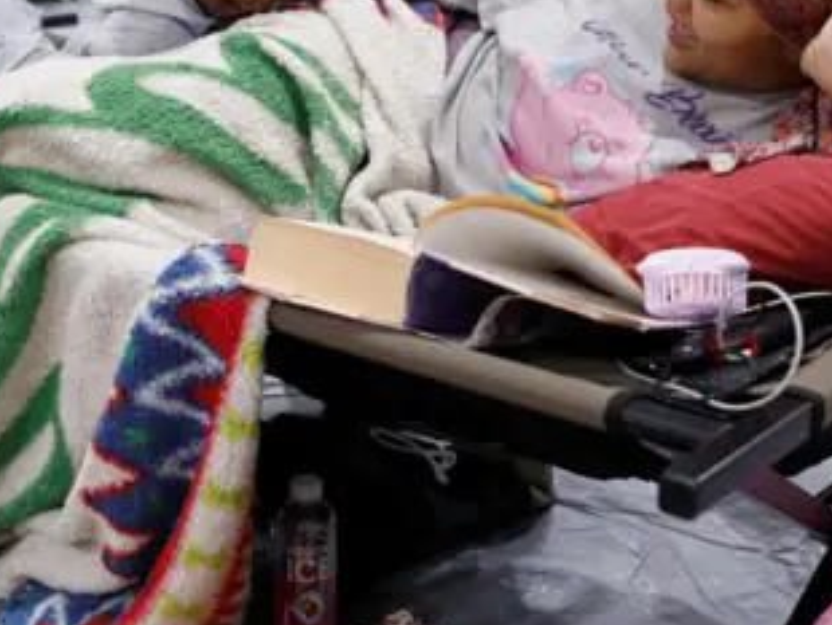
1. How much does the open book measure along its longest side in metres? Reply in plain English.
0.36 m or so.
2. I'm trying to figure out if the open book or the bottle with red label at pixel (x=304, y=578) is closer to the camera. Which? Reply in plain English.
The open book is in front.
3. What is the true 3D distance from the bottle with red label at pixel (x=304, y=578) to the open book at pixel (x=449, y=272) in metres? Reply in plain English.
Just about 0.49 m.
